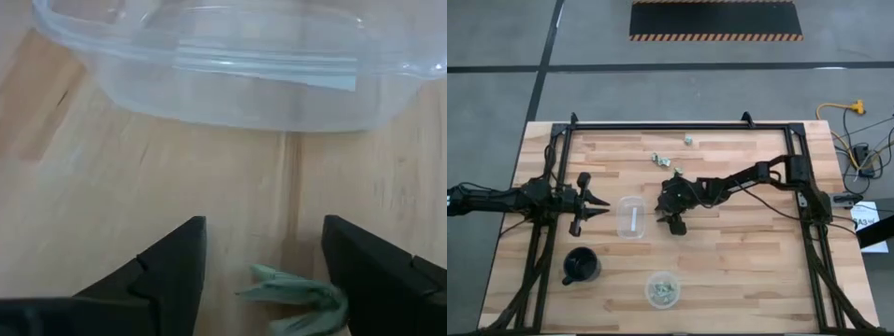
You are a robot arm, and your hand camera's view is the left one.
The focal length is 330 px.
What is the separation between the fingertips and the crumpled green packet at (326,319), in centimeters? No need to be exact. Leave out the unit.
3
